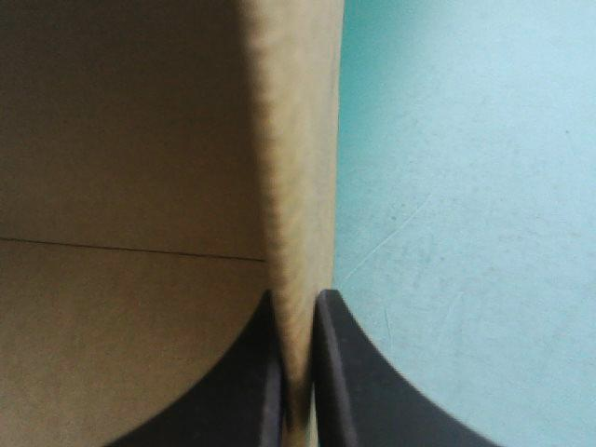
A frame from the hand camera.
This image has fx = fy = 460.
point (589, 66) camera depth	30.2 cm
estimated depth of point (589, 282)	21.9 cm
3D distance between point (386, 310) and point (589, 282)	9.7 cm
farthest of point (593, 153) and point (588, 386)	point (593, 153)
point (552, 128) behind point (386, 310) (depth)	5.8 cm
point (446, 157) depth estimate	26.6 cm
